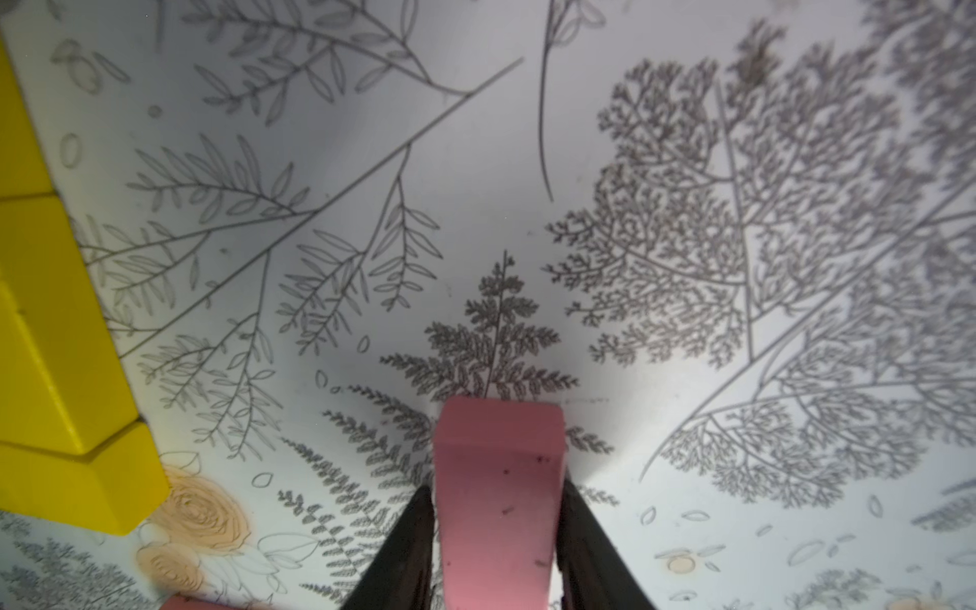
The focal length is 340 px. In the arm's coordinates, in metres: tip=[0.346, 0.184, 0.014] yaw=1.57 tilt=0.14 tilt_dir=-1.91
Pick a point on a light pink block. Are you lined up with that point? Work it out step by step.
Light pink block: at (499, 443)
Where the gripper would land: (495, 503)
Error right in the image ≈ 0.002 m
Error up in the image ≈ 0.029 m
Image right, in the arm's axes = (cos(yaw), sin(yaw)) = (cos(1.57), sin(1.57)) = (0.001, 1.000)
Image up, in the arm's axes = (-sin(yaw), cos(yaw)) = (-1.000, 0.001)
Move = error right × image right + error up × image up = 0.002 × (0.001, 1.000) + 0.029 × (-1.000, 0.001) = (-0.029, 0.002) m
New position = tip + move = (0.346, 0.184) + (-0.029, 0.002) = (0.317, 0.186) m
Length of the move = √((-0.029)² + 0.002²) = 0.029 m
Lined up (within 0.02 m)? 0.029 ≥ 0.02, so no
